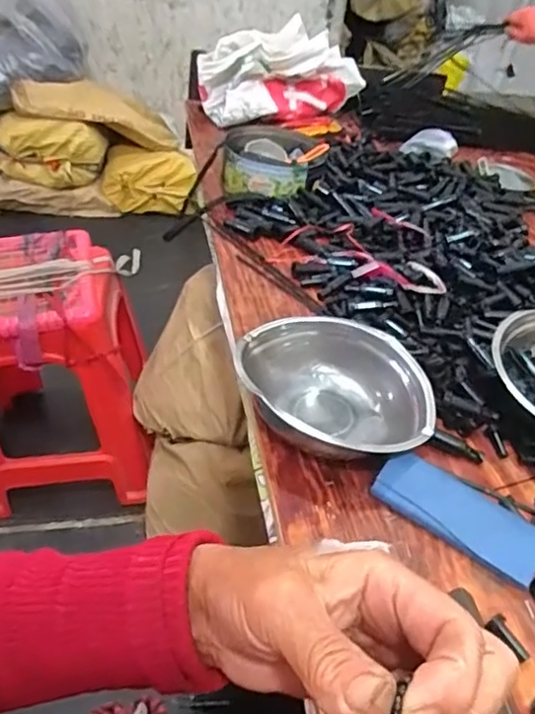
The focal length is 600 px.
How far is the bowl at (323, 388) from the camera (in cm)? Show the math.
Endpoints: (240, 383), (430, 383)
Real size: about 20.6 cm
Apparent size = 430 - 240 = 190 px
Depth = focal length * real size / apparent size = 600 * 20.6 / 190 = 65.1 cm
